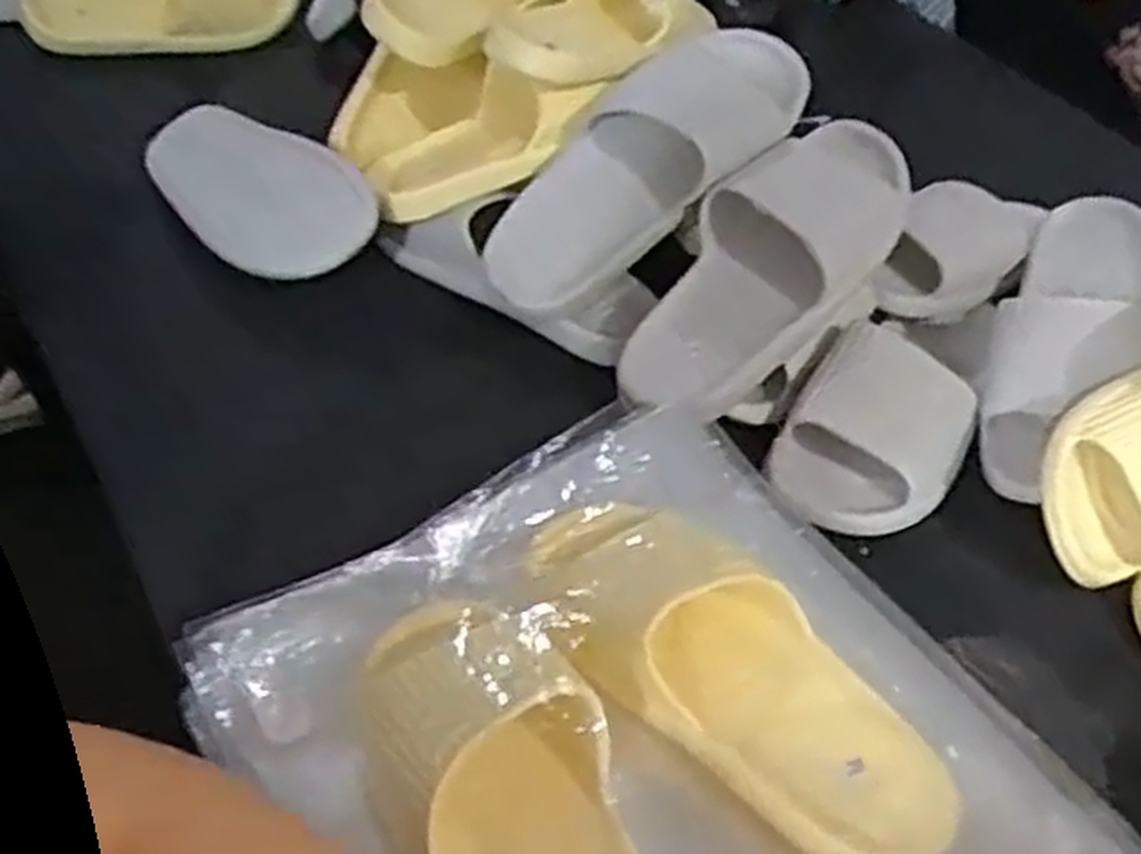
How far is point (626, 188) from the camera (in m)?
0.766
